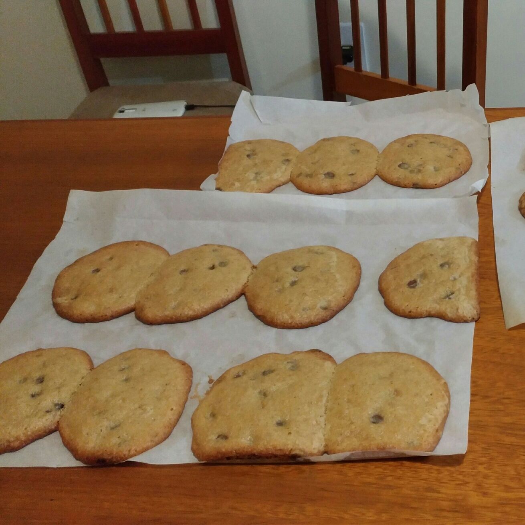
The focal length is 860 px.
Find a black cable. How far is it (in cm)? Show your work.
Pixel: (202, 105)
Endpoints: (184, 106), (235, 105)
Size in pixels = √((235 - 184)² + (106 - 105)²) = 51 px
Real size ≈ 9.1 cm
Depth = focal length × real size / size in pixels = 860 × 9.1 / 51 = 153.5 cm
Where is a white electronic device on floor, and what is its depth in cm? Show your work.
Pixel: (151, 110)
Endpoints: (113, 115), (185, 107)
Size in pixels = √((185 - 113)² + (115 - 107)²) = 72 px
Real size ≈ 12.9 cm
Depth = focal length × real size / size in pixels = 860 × 12.9 / 72 = 154.1 cm
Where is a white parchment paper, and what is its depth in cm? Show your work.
Pixel: (372, 130)
Endpoints: (232, 124), (486, 138)
Size in pixels = √((486 - 232)² + (138 - 124)²) = 254 px
Real size ≈ 35.7 cm
Depth = focal length × real size / size in pixels = 860 × 35.7 / 254 = 120.9 cm
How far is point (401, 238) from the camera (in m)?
1.052
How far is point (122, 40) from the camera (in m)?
1.641
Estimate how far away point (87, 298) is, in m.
1.051
